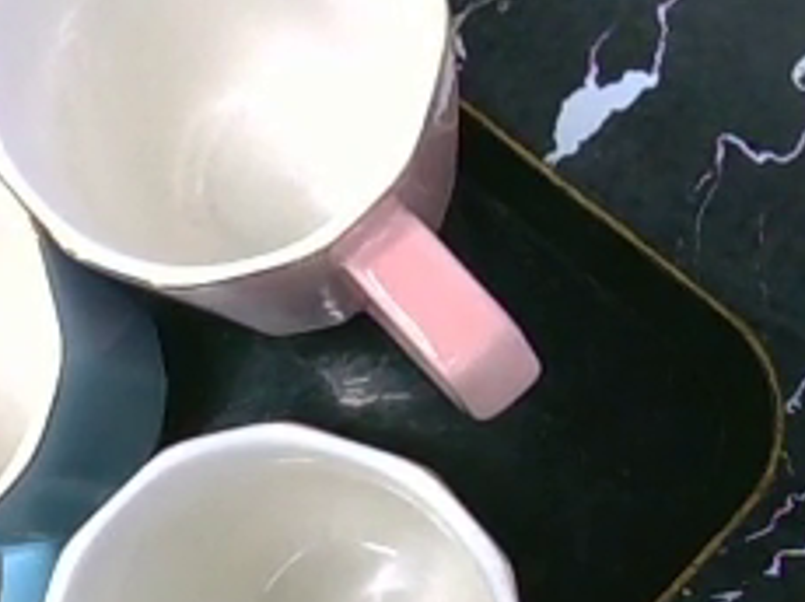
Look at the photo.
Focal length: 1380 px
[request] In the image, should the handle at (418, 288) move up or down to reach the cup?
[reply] up
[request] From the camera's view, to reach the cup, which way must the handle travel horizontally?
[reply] left
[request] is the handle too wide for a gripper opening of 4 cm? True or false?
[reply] false
